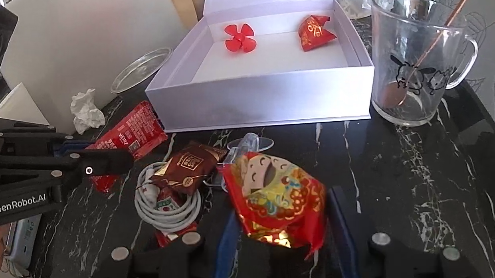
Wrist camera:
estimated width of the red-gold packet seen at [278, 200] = 0.05 metres.
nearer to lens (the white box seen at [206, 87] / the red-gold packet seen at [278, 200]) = The red-gold packet.
